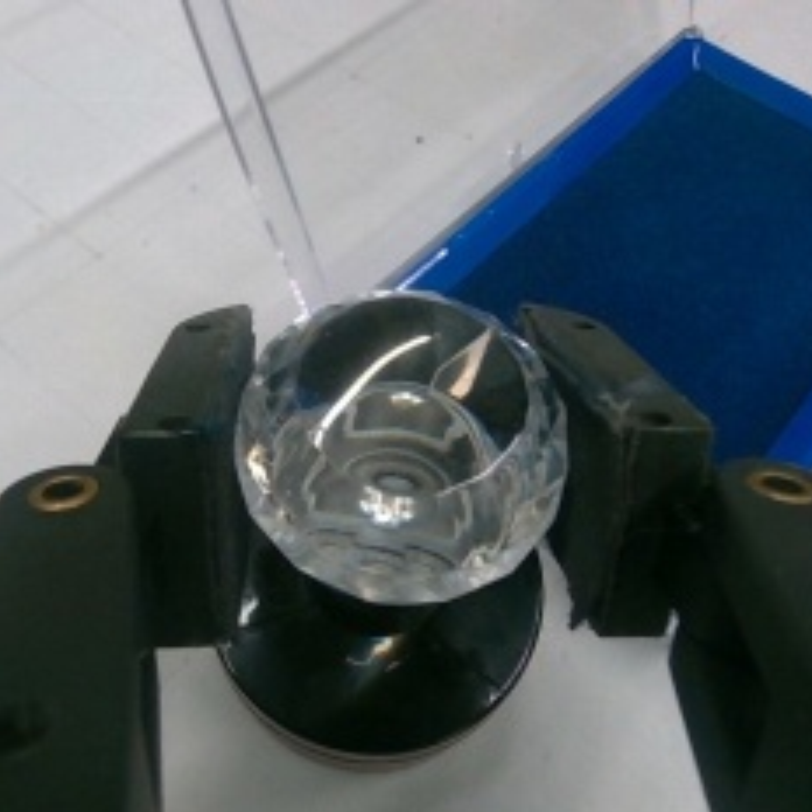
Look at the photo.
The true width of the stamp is 3.2 centimeters.
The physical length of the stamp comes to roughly 6.4 centimeters.
